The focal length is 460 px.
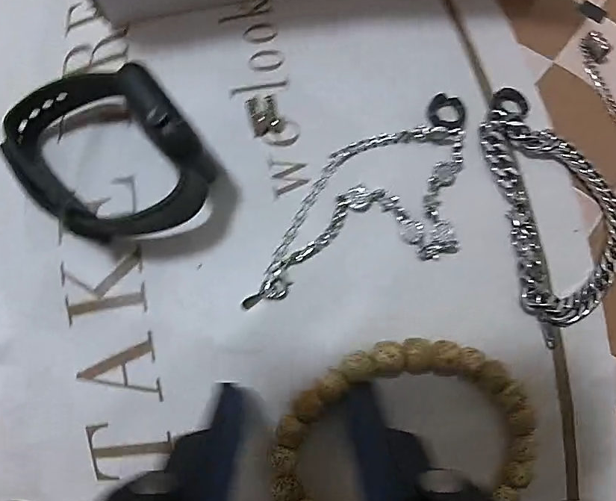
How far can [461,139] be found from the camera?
14.4 cm

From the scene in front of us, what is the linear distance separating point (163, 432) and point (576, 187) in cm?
15.9

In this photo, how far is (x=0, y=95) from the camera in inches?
5.80

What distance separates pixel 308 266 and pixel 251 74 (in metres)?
0.07

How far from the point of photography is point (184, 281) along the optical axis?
0.13m

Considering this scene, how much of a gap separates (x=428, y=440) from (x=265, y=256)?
0.07 meters

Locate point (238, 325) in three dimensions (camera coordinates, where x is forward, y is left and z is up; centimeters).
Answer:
(13.1, 2.0, -2.2)

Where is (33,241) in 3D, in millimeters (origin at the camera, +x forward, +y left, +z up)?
(135, 92, 4)

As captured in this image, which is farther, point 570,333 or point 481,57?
point 481,57

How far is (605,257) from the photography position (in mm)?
135

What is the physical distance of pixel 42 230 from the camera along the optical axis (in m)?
0.14

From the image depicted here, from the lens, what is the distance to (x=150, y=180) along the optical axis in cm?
14.0

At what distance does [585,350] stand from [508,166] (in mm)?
67

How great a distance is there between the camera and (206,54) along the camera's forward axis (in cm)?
15.0

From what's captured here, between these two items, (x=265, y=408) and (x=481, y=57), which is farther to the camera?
(x=481, y=57)

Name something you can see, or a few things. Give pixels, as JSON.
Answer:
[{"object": "heavy flat-link curb chain", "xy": [558, 216]}, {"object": "thin twisted silver chain", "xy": [360, 195]}, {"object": "black rubbery watch band", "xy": [110, 165]}, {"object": "beaded bracelet", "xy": [420, 356]}]

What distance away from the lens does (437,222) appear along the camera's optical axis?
137 millimetres
